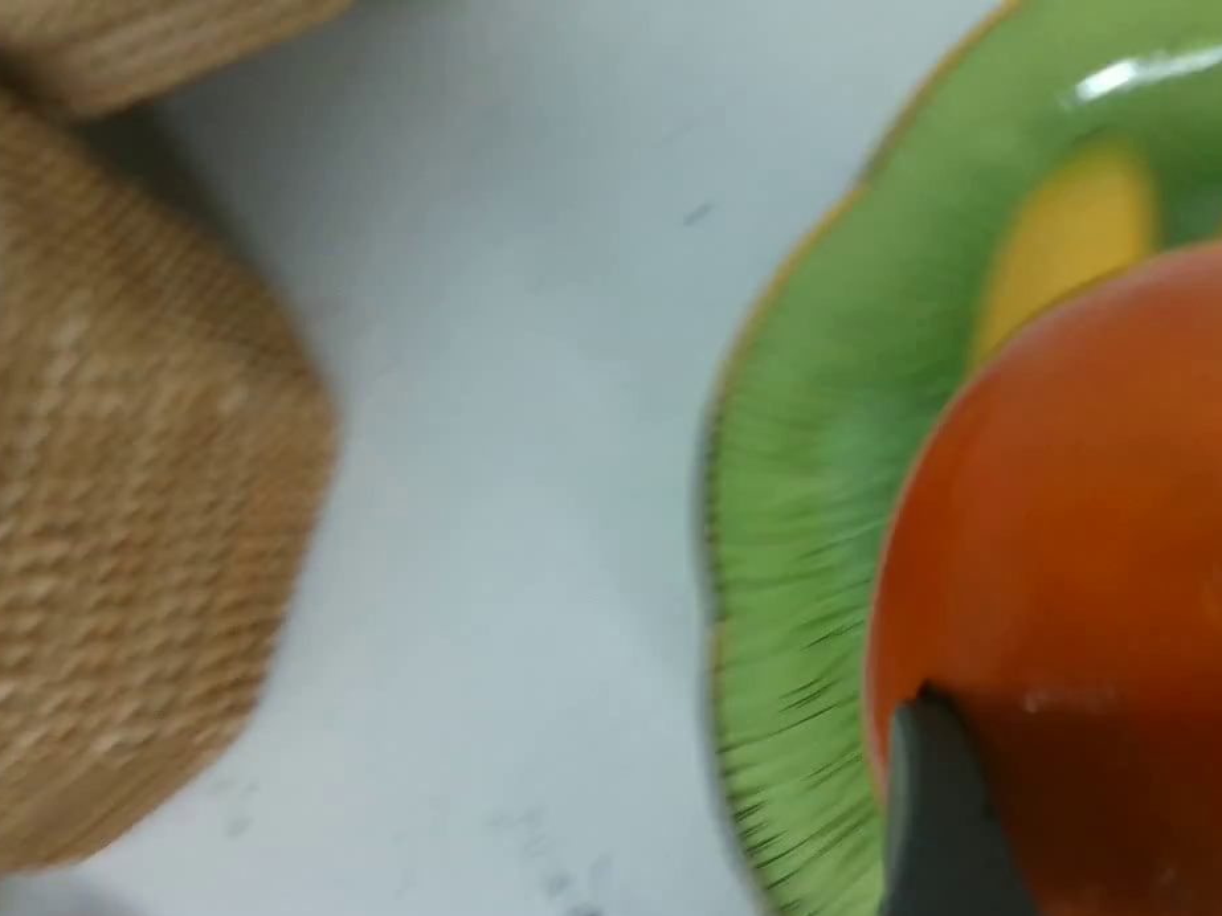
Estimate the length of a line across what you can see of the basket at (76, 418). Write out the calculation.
Physical size ≈ 18.1 cm
Opposite edges: (74, 146), (74, 859)
Apparent size = 859 - 146 = 713 px
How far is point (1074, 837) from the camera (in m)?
0.107
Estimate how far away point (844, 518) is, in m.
0.267
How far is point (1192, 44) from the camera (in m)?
0.247
